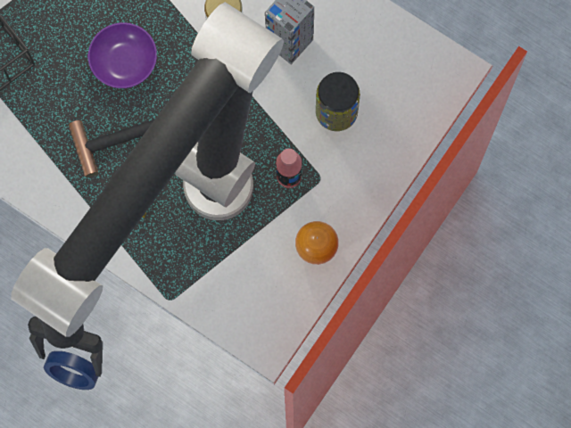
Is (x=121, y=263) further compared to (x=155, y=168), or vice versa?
(x=121, y=263)

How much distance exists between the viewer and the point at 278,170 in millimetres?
3102

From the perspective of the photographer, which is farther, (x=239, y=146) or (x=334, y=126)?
(x=334, y=126)

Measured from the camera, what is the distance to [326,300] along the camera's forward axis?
3141 millimetres

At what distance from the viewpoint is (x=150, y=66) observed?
10.591 ft

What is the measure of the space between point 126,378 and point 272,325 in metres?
0.826

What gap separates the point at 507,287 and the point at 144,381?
0.888 m

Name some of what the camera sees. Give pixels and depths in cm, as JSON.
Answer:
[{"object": "box", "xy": [291, 26], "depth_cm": 307.2}, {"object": "bottle", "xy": [288, 168], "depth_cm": 307.7}]

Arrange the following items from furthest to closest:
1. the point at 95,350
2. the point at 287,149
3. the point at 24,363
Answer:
the point at 24,363 > the point at 287,149 > the point at 95,350

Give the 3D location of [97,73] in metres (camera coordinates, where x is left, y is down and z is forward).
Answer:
(0.368, -0.276, 3.221)

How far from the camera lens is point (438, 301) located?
389.5 cm

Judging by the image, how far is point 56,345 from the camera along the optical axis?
2.788 metres

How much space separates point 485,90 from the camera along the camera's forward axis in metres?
4.016

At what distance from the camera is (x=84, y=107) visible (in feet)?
10.599

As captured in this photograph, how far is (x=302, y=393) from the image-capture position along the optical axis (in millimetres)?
3167

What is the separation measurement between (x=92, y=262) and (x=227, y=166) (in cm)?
41.5

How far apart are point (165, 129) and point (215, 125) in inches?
8.31

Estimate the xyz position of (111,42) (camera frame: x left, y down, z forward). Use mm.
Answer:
(344, -340, 3252)
